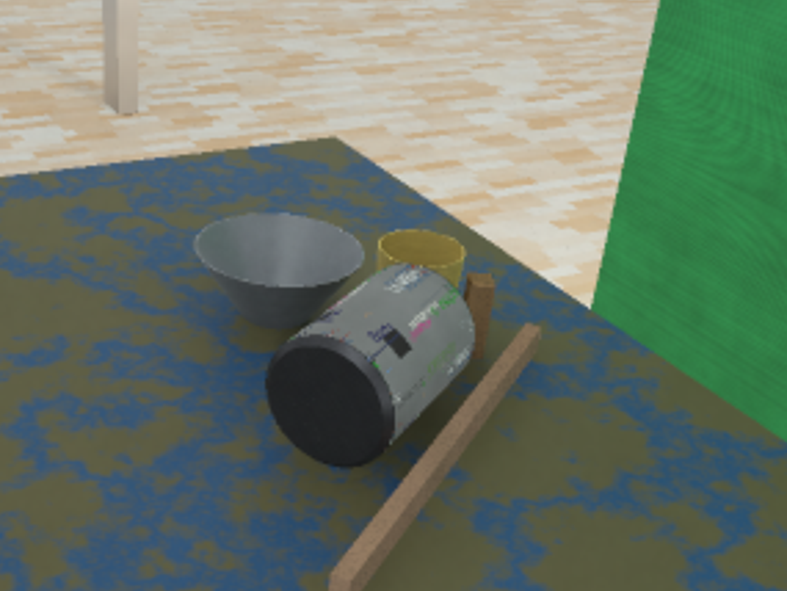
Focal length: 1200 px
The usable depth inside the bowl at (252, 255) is 4.3 cm.
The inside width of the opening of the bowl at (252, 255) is 10.2 cm.
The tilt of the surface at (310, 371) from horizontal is 90°.
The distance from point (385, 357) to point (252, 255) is 21.2 cm.
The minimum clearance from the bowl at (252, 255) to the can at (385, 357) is 2.0 cm.
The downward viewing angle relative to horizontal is 27°.
